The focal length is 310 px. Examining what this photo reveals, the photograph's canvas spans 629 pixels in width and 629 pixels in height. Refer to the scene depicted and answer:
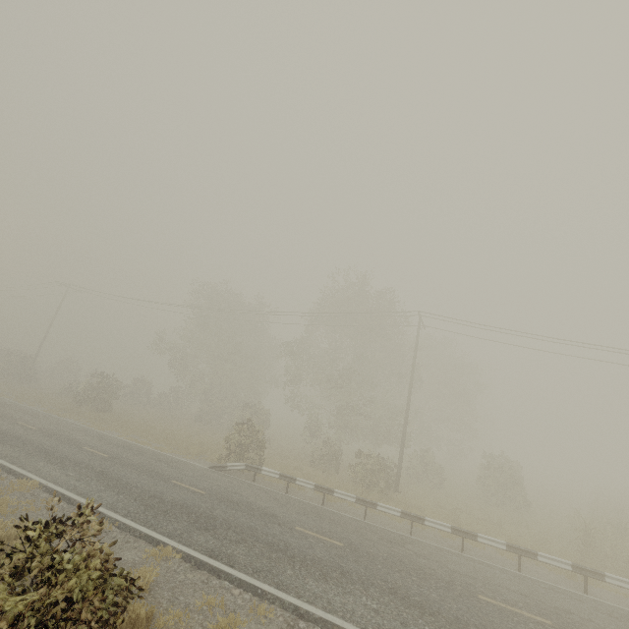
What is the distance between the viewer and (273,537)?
33.4ft

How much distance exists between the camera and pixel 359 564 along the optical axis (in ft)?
31.2

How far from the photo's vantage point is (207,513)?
432 inches

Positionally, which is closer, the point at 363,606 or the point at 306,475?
the point at 363,606

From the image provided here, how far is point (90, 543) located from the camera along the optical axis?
4.60 meters

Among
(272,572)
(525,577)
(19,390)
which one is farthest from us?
(19,390)

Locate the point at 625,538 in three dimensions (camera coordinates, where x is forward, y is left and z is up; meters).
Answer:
(15.23, -15.07, -10.83)

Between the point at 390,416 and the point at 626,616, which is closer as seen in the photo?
the point at 626,616

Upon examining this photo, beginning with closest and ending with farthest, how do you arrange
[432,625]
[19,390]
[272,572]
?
[432,625] → [272,572] → [19,390]

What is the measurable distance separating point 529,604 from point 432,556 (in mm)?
2910

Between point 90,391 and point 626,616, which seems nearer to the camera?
point 626,616

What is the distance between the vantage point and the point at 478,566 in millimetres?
11289

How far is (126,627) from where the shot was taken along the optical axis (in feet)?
18.9

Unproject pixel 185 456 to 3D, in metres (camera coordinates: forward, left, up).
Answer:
(19.06, 7.83, -8.61)

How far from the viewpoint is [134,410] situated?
101 ft

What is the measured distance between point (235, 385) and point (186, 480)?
2454 centimetres

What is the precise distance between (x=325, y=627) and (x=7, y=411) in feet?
78.0

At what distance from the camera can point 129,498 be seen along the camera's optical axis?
11.0 meters

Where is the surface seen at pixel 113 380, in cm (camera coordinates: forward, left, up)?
(2806, 1793, -592)

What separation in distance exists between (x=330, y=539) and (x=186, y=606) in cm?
551

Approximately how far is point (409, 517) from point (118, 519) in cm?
1111

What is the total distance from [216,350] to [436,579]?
29420 millimetres

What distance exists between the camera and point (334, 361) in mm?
29469
